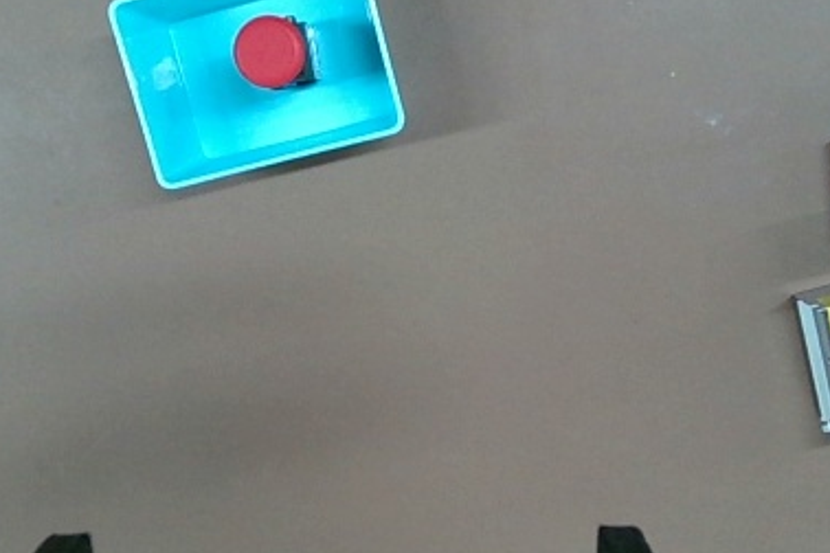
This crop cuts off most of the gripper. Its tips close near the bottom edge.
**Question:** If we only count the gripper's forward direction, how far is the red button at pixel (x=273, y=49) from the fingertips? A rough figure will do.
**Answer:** 30 centimetres

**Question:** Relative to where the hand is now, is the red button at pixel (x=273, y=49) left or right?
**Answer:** left

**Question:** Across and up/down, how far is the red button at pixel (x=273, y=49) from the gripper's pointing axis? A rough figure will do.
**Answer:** 6 centimetres to the left, 13 centimetres up

